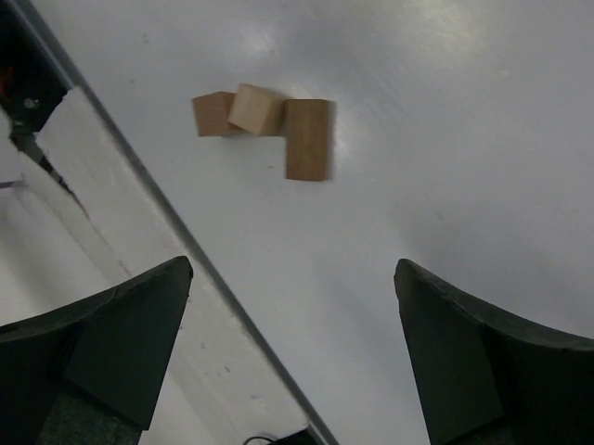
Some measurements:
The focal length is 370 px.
Is the plain cube at <256, 110> leftward or rightward of the gripper?
(A) left
(B) right
Answer:
A
What is the forward (approach-axis) distance from the jaw tips to the plain block at <308, 115>?
(A) 0.094 metres
(B) 0.061 metres
(C) 0.146 metres
Answer:
C
how far sideways is the plain block at <308, 115> from the tool tip
Use metres.
Answer:
Right: 0.007 metres
Estimate depth: the plain cube at <256, 110>.
(A) 0.145 metres
(B) 0.080 metres
(C) 0.262 metres
(D) 0.044 metres
Answer:
C
